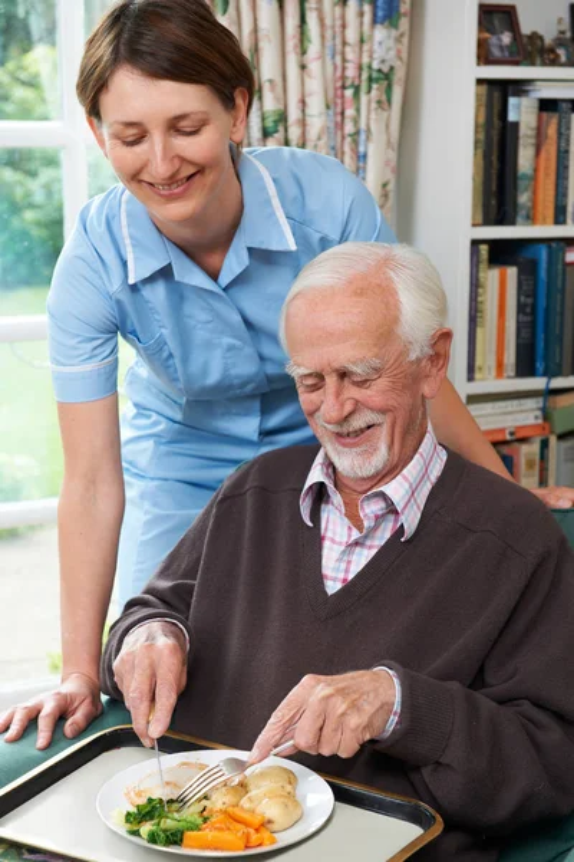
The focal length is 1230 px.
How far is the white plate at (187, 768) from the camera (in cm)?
136.6
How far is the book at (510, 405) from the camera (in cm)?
325.6
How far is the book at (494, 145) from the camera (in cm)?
308.0
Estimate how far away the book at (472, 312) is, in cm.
314.8
